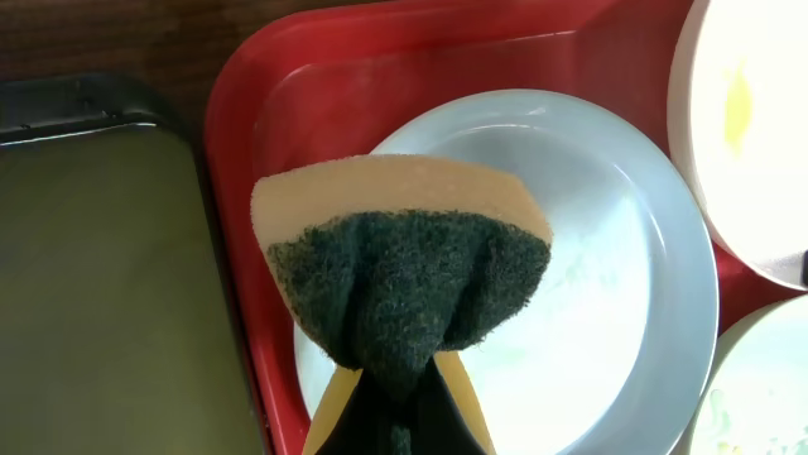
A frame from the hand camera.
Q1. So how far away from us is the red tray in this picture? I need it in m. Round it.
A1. approximately 0.17 meters

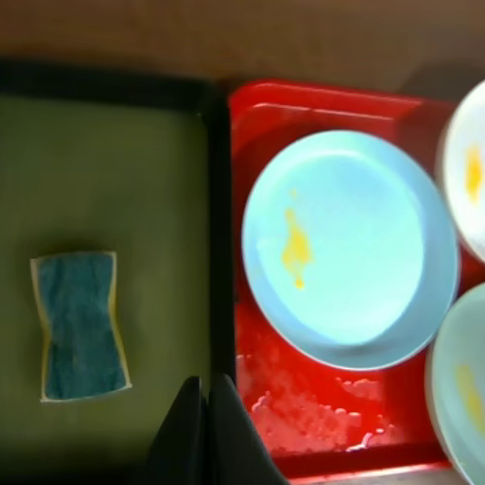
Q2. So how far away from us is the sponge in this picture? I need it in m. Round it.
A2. approximately 0.27 meters

